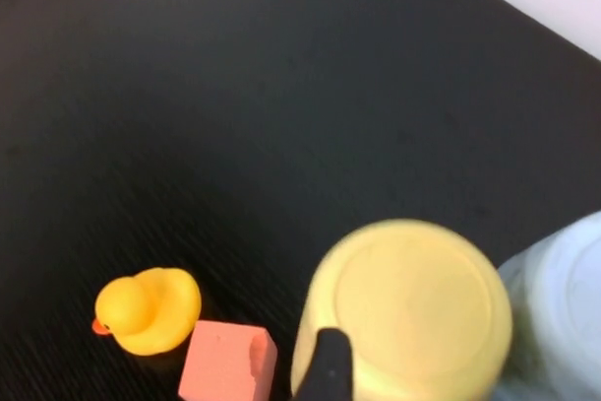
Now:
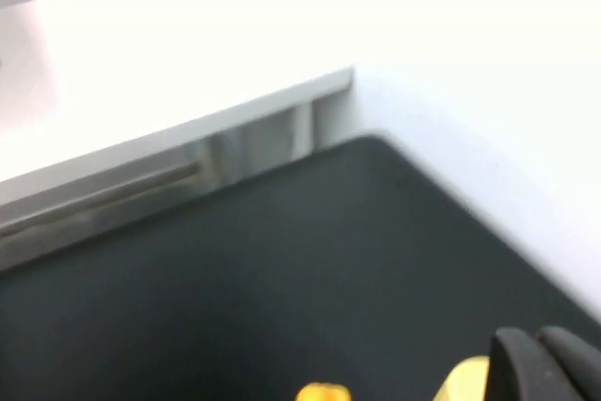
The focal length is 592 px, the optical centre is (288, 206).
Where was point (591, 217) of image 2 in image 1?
out of view
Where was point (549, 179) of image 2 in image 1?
out of view
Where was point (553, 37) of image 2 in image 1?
out of view
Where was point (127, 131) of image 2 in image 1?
out of view
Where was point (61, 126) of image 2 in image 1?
out of view
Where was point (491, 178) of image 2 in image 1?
out of view
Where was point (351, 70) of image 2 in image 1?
out of view
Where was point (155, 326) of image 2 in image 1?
out of view
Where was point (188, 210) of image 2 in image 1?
out of view
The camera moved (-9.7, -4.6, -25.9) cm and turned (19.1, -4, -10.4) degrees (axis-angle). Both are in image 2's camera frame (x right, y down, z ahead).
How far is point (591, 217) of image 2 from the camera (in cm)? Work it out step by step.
Match in image 1: out of view, so can't triangulate
Depth by eye: about 53.5 cm
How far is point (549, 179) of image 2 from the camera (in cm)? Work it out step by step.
Match in image 1: out of view, so can't triangulate
Depth by eye: about 56.7 cm
